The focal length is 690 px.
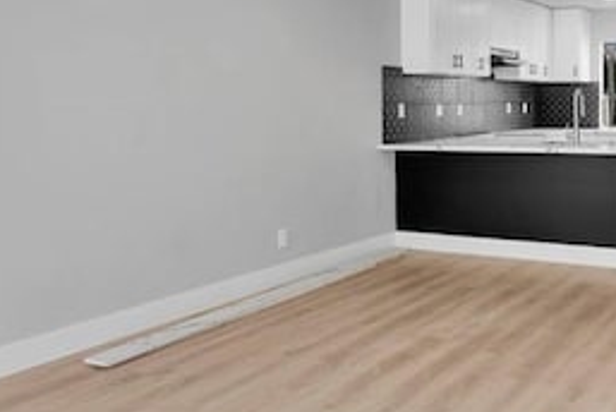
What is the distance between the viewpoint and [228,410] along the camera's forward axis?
122 inches

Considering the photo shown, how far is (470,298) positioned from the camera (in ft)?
14.6

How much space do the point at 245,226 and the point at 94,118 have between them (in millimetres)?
1253

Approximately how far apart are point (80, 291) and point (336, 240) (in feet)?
6.71

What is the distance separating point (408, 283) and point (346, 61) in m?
1.79

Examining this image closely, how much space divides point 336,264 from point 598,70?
16.1 ft

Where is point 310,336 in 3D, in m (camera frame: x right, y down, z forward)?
(0.05, 0.68, 3.92)

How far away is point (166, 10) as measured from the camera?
4144 millimetres

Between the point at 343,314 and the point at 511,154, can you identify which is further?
the point at 511,154

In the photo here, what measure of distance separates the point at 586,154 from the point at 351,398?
113 inches

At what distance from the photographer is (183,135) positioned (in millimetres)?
4325

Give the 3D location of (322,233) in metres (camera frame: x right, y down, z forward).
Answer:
(0.15, 0.19, 5.35)

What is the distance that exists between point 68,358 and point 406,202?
3027 millimetres

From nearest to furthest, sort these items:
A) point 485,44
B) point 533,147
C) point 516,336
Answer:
point 516,336 < point 533,147 < point 485,44

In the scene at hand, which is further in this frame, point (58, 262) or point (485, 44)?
point (485, 44)

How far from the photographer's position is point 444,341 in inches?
145

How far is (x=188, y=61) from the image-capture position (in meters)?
4.29

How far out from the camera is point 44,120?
12.2 ft

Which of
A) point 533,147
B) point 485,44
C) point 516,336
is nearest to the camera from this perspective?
point 516,336

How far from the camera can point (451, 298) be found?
4471mm

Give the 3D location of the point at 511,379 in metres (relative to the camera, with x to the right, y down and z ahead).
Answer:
(0.93, 0.78, 3.12)

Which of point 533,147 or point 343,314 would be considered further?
point 533,147

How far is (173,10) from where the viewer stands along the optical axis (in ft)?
13.7
